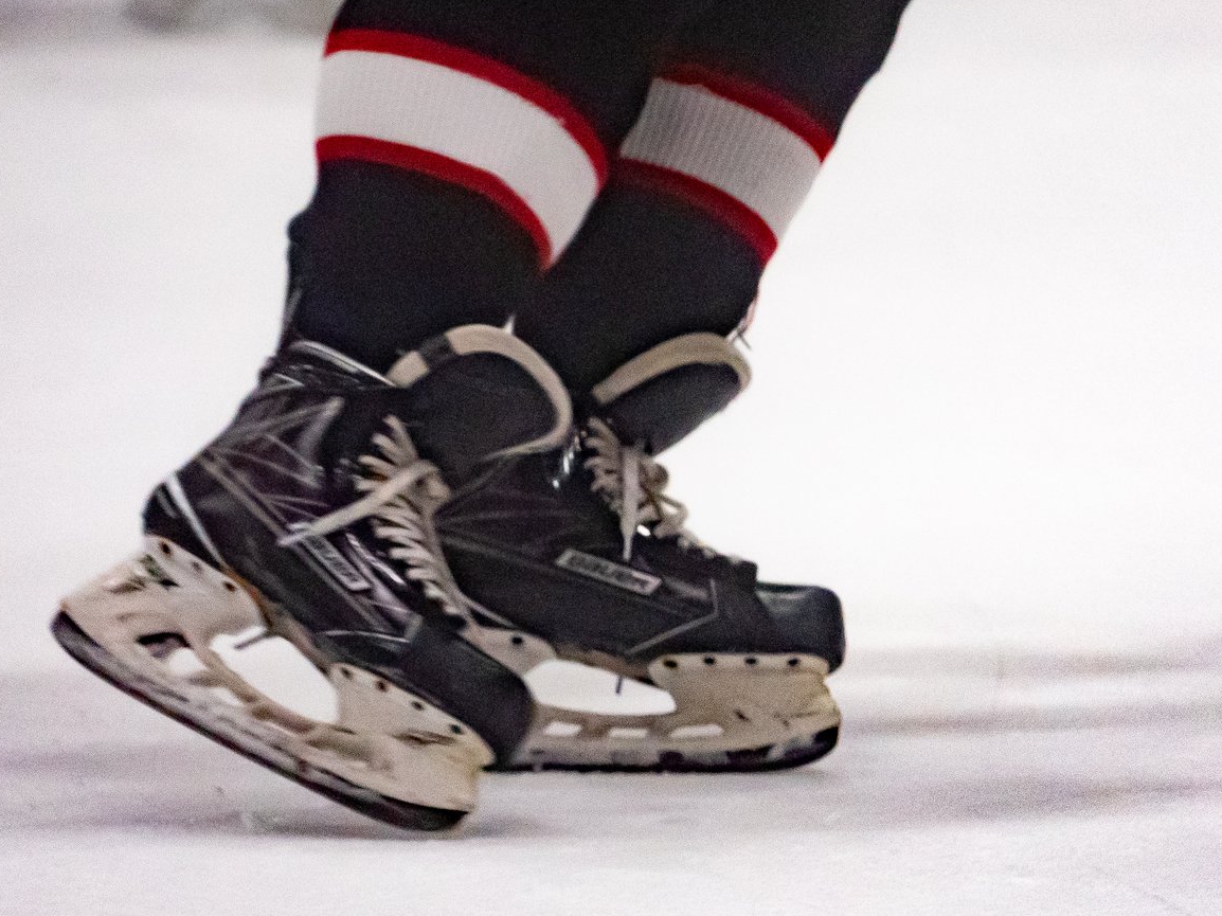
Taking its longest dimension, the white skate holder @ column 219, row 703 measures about 0.26 m.
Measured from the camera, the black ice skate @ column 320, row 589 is 2.59 m away.
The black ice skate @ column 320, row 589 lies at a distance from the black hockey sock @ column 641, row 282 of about 0.30 m.
